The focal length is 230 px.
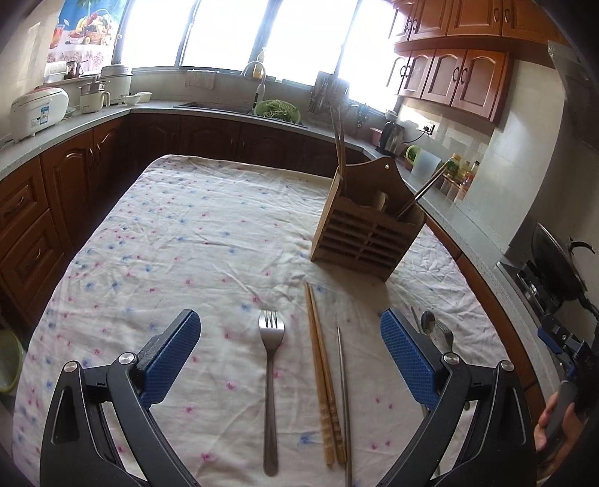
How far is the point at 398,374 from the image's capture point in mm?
234

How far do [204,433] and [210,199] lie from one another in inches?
15.61

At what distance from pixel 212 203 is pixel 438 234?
27.01 inches

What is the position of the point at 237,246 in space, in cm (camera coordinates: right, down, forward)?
(-7.7, 0.1, 34.5)

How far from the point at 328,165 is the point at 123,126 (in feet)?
4.136

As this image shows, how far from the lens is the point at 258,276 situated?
309mm

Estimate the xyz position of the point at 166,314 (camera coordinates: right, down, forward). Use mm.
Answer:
(-135, 76, 223)

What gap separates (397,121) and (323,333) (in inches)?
85.38

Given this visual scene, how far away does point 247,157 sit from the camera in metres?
1.243

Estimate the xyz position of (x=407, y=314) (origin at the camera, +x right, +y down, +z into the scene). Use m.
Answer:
(0.191, 0.110, 0.323)

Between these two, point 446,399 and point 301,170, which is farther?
point 301,170

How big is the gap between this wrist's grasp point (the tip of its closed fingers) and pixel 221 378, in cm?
12.6

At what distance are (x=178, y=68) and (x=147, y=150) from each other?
92.2 cm

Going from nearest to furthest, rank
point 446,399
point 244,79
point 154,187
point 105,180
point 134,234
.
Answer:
1. point 446,399
2. point 134,234
3. point 154,187
4. point 105,180
5. point 244,79

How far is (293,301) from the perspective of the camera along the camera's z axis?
291mm

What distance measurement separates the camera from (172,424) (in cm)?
13.6

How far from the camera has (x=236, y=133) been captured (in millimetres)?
1148

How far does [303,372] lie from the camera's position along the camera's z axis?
0.216 meters

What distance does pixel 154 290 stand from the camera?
9.47 inches

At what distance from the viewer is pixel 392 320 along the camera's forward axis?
0.099 m

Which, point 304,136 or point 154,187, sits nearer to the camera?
point 154,187

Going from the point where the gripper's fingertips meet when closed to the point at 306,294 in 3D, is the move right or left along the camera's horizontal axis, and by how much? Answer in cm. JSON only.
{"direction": "right", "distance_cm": 2.4}

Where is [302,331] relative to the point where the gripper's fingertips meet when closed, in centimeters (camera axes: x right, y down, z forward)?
(1.7, 6.6, 12.7)

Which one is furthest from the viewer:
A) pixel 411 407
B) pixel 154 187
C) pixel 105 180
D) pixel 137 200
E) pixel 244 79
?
pixel 244 79

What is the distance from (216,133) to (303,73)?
1.017m

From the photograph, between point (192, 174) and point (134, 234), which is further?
point (192, 174)

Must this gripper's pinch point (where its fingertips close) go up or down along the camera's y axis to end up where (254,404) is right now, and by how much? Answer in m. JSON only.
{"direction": "down", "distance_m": 0.112}
